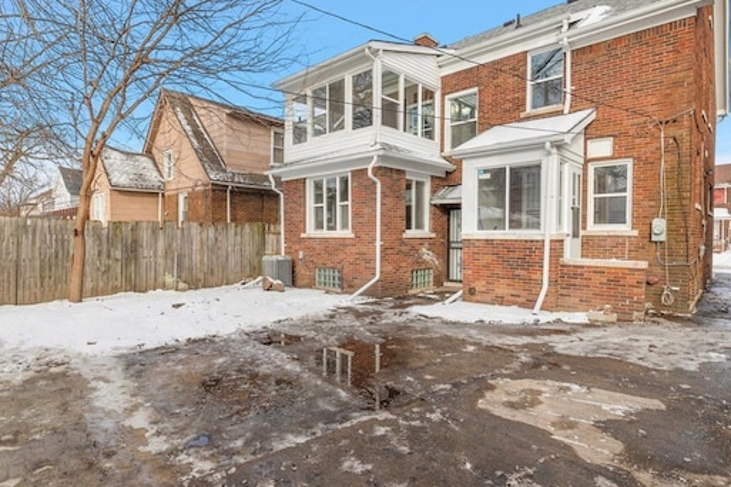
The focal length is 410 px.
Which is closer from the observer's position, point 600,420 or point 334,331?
point 600,420

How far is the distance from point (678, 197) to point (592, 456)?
7.66 m

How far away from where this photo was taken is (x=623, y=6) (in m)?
9.52

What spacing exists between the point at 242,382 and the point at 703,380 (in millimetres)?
5289

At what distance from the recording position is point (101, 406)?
4.02 m

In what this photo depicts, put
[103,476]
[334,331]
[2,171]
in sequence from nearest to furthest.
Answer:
1. [103,476]
2. [334,331]
3. [2,171]

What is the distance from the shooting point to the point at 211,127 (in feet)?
58.1

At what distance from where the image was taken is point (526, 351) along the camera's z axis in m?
6.02

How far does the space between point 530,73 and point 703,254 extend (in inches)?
296

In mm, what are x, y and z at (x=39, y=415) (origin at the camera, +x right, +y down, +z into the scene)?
(-3060, 1600, 3792)

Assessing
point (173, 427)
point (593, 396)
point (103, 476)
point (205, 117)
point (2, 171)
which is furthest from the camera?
point (205, 117)

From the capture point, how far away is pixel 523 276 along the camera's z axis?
8966 mm

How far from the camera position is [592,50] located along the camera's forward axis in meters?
9.59

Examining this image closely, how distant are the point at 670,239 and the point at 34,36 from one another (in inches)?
455

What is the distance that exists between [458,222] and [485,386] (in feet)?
26.3

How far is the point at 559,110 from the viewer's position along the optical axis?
10.1 m

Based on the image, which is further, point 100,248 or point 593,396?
point 100,248

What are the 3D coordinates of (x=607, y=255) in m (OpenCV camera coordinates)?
(5.47, 0.25, 9.48)

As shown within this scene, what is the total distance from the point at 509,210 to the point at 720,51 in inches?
406

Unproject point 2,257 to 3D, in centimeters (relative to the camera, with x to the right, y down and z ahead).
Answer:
(-787, 28, 859)

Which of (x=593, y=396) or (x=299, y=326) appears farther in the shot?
(x=299, y=326)

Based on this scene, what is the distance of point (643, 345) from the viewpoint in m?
6.36

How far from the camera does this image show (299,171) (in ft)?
40.0
